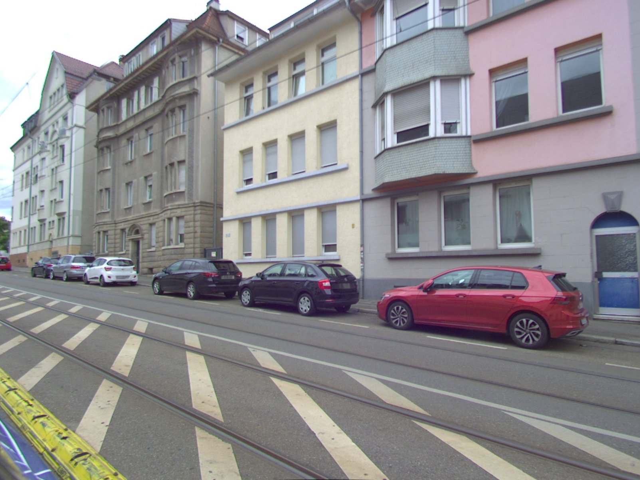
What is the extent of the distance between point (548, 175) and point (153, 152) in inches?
936

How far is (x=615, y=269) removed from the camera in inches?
372

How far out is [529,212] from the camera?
437 inches

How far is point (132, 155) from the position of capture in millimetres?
28836

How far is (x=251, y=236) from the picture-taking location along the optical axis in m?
18.4

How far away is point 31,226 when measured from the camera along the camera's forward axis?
44256 mm

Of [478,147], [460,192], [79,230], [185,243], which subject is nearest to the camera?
[478,147]

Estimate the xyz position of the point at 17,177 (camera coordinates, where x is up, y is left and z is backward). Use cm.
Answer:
(749, 3729, -4987)

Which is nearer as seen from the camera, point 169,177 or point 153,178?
point 169,177

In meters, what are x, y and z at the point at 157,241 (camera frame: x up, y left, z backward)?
(-0.09, 10.35, -25.54)

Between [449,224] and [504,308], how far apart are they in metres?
5.79

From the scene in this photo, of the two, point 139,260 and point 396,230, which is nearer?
point 396,230

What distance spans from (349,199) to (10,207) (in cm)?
5447

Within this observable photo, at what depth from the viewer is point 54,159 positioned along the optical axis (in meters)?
39.8

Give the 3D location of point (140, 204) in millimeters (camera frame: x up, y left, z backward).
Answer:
(2347, 12242, -27490)

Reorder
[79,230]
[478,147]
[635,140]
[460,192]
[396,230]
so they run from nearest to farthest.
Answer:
[635,140] → [478,147] → [460,192] → [396,230] → [79,230]

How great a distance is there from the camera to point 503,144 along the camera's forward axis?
36.5 ft

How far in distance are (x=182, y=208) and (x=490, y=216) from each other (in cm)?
1736

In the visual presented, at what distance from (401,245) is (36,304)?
11.6 metres

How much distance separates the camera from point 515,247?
10.7 m

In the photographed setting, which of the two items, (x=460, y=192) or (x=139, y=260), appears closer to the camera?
(x=460, y=192)

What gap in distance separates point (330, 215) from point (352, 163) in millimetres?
2203

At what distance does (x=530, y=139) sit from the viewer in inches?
420
